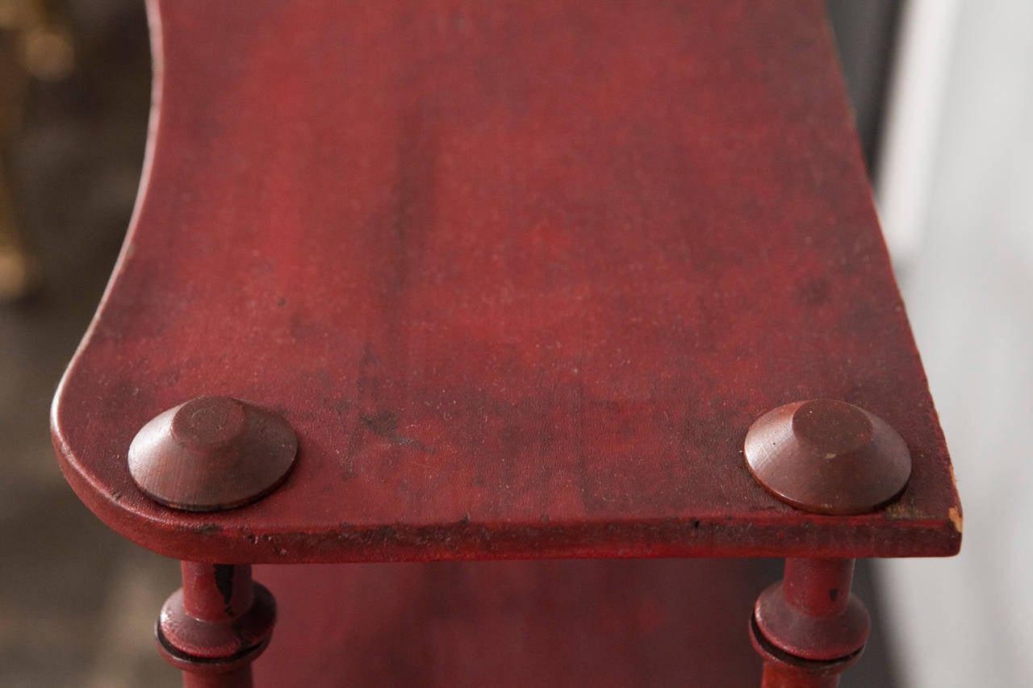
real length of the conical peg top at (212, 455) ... 4.6 centimeters
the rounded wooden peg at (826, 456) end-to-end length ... 4.4 centimeters
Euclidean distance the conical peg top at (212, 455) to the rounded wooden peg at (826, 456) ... 16.5 centimeters
